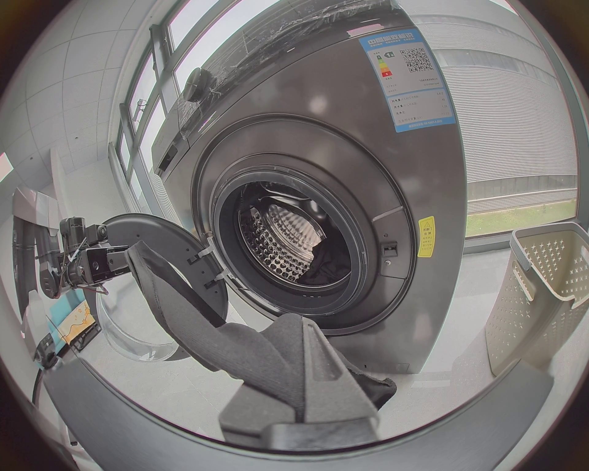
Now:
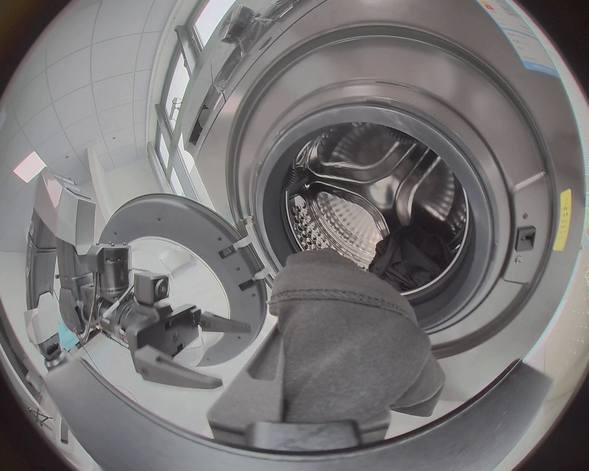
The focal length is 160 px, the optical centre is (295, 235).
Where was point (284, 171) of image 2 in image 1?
[234, 200]
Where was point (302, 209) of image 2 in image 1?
[255, 219]
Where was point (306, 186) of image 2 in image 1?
[259, 199]
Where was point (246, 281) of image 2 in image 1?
[209, 281]
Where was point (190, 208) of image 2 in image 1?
[162, 226]
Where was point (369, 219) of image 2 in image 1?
[311, 226]
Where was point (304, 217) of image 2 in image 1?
[258, 226]
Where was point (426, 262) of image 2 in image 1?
[347, 262]
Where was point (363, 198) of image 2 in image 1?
[303, 211]
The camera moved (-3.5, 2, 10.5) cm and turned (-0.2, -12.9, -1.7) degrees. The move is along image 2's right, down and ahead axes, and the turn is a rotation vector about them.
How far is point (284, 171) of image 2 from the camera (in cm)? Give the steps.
Match in image 1: (234, 200)
Lens distortion: small
Corrected for the turn = (234, 200) rotated by (0.2, 12.9, 1.7) degrees = (274, 200)
Disparity in y = 200 - 171 = 29 px
Pixels from centre = 200 - 235 = -35 px
Depth = (focal length * move down - pixels from centre * move ahead) / disparity = (160 * 2 - (-35) * 10.5) / 29 = (320 - (-367.5)) / 29 = 687.5 / 29 = 23.7 cm
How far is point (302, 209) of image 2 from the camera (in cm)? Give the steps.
Match in image 1: (255, 219)
Lens distortion: small
Corrected for the turn = (255, 219) rotated by (0.2, 12.9, 1.7) degrees = (292, 218)
Disparity in x = 292 - 302 = -10 px
Pixels from centre = 292 - 295 = -3 px
Depth = (focal length * move right - pixels from centre * move ahead) / disparity = (160 * (-3.5) - (-3) * 10.5) / (-10) = (-560 - (-31.5)) / (-10) = -528.5 / (-10) = 52.9 cm
